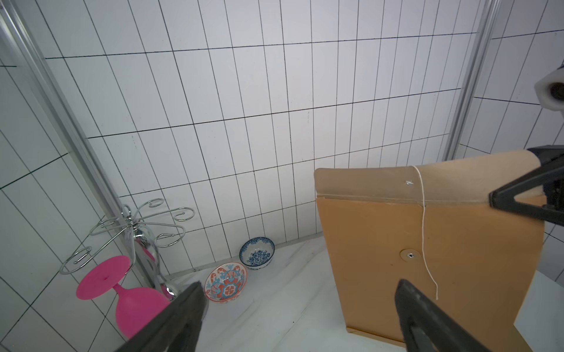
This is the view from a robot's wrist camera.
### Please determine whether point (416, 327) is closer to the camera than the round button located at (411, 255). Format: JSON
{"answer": true}

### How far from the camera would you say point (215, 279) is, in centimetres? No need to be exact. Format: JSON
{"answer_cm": 60}

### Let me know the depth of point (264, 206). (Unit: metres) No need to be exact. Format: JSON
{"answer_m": 0.69}

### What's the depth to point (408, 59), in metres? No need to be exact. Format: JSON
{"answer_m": 0.61}

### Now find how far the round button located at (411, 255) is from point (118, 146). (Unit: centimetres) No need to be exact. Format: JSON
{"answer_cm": 65}

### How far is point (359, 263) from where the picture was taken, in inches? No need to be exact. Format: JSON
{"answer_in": 12}

